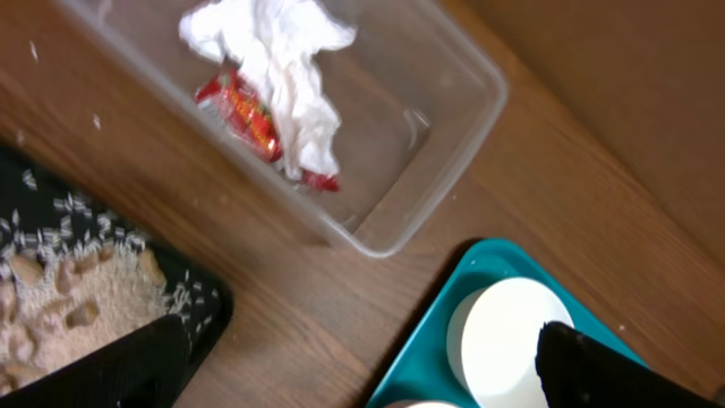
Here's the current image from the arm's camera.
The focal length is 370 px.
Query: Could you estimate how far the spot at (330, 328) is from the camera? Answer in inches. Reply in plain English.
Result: The spot at (330, 328) sits 12.2 inches from the camera.
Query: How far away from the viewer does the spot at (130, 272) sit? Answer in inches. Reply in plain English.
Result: Relative to the camera, the spot at (130, 272) sits at a depth of 10.4 inches.
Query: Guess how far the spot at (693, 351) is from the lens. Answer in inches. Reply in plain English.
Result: In camera coordinates, the spot at (693, 351) has a depth of 17.4 inches.
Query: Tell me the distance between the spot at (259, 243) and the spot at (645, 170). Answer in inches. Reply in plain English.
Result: A string stretched from the spot at (259, 243) to the spot at (645, 170) would measure 18.0 inches.
